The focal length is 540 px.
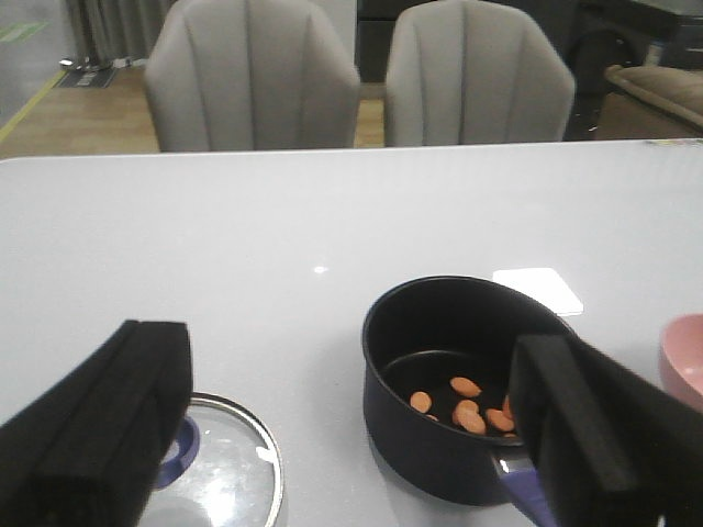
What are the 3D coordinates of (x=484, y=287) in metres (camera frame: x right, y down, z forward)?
(0.111, 0.040, 0.450)

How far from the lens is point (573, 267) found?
0.642 metres

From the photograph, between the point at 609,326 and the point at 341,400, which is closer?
the point at 341,400

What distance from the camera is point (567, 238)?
0.695 m

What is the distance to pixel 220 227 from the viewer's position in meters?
0.670

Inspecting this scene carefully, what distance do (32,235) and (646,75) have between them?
1.602 meters

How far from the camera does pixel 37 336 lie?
49.8cm

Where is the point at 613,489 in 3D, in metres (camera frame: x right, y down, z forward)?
(0.034, 0.033, 0.071)

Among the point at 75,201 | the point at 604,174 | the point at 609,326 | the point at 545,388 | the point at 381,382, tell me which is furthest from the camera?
the point at 604,174

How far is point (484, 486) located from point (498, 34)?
1.133 m

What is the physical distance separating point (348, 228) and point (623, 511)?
24.26 inches

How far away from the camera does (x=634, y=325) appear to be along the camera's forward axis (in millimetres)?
558

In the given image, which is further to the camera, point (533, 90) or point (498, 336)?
point (533, 90)

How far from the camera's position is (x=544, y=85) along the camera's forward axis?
4.102ft

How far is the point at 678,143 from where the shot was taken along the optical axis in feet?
3.223

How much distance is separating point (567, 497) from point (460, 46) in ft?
4.294

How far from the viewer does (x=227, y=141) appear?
4.072ft

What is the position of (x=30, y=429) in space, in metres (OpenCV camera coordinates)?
(-0.044, 0.026, 0.074)

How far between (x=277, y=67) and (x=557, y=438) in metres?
1.210

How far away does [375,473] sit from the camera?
0.401m

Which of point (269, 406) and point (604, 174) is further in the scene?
point (604, 174)

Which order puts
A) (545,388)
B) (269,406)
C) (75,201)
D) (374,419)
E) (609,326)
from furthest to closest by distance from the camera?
1. (75,201)
2. (609,326)
3. (269,406)
4. (374,419)
5. (545,388)

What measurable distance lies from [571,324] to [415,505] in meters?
0.265
